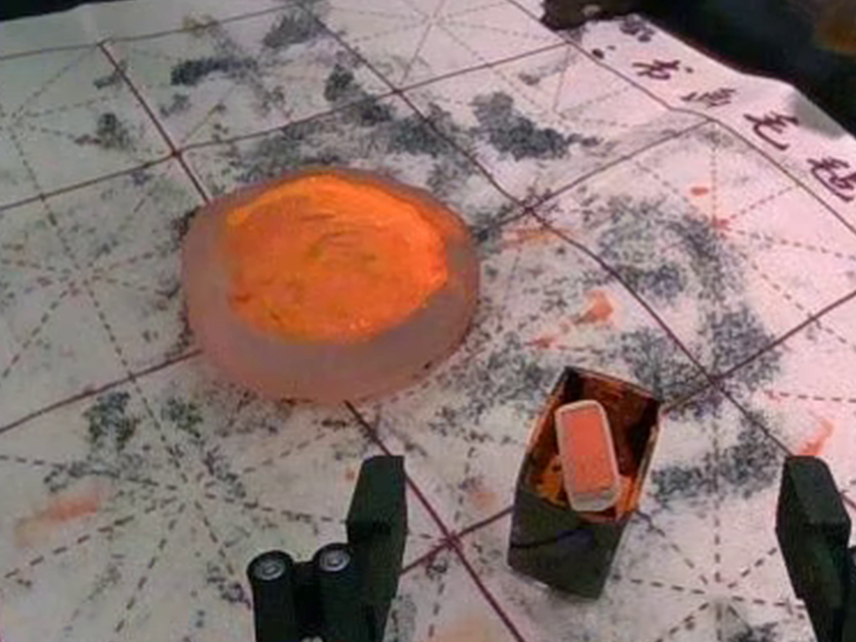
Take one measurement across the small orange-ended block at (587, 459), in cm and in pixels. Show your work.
True size ~ 2.2 cm
Edge pixels: (576, 404), (598, 512)
Apparent size = sqrt((598 - 576)**2 + (512 - 404)**2) = 110 px
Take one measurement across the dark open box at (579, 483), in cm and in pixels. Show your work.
True size ~ 5.6 cm
Edge pixels: (546, 586), (615, 378)
Apparent size = sqrt((615 - 546)**2 + (586 - 378)**2) = 219 px
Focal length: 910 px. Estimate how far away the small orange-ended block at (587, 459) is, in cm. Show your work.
Depth = focal length * true size / apparent size = 910 * 2.2 / 110 = 18.2 cm
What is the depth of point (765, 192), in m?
0.358
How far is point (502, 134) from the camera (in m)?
0.385
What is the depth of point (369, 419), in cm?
26.2
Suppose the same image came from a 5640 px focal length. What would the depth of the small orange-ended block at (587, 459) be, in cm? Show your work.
Depth = focal length * true size / apparent size = 5640 * 2.2 / 110 = 112.8 cm
